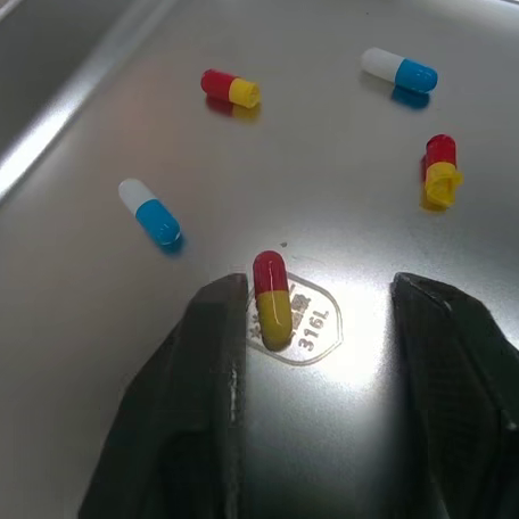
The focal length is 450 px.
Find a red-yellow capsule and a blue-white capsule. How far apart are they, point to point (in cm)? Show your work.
Red-yellow capsule: pixel (268, 269), depth: about 10.4 cm
Blue-white capsule: pixel (154, 217), depth: about 10.8 cm
Gap in the image plane: about 3.0 cm
Depth gap = 10.8 - 10.4 = 0.4 cm
Distance = sqrt(gap in the image plane^2 + depth gap^2) = sqrt(3.0^2 + 0.4^2) = 3.0 cm
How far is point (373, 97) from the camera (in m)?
0.13
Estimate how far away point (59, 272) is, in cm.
11.0
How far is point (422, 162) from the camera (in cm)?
12.1
